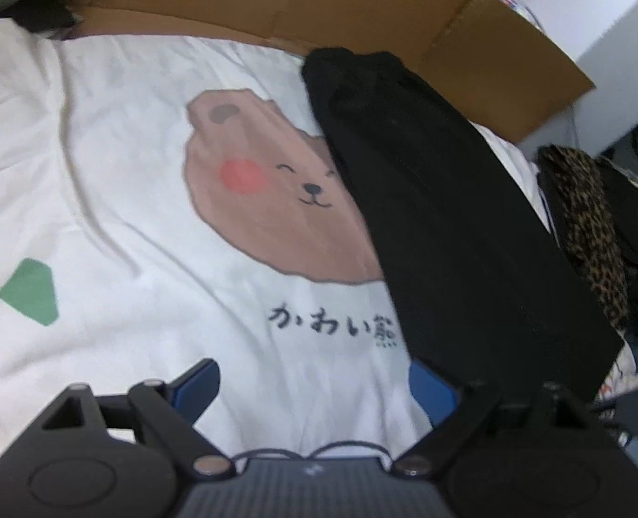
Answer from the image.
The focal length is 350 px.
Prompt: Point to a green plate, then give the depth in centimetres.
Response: not in this picture

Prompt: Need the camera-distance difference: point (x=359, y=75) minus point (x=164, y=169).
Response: 8.0 cm

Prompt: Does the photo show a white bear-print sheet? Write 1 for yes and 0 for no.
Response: 1

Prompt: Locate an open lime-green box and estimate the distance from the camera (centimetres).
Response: can't see any open lime-green box

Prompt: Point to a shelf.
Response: shelf not found

